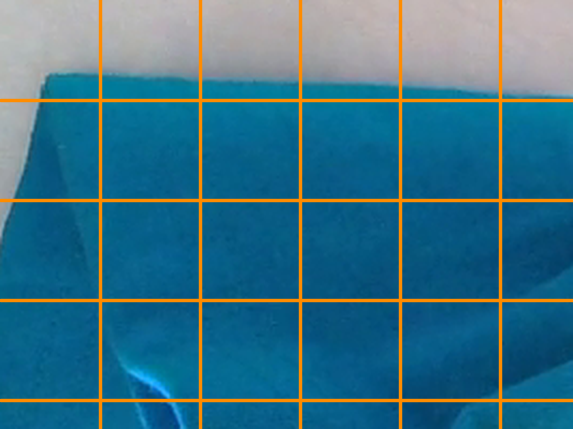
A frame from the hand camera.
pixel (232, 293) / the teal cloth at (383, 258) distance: 2.8 centimeters
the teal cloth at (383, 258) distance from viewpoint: 15.5 centimeters
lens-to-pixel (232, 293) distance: 15.5 centimeters
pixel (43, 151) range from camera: 15.5 centimeters
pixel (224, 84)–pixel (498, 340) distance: 6.7 centimeters
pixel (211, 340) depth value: 15.4 centimeters
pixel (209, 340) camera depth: 15.4 centimeters
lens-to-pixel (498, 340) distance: 15.0 centimeters
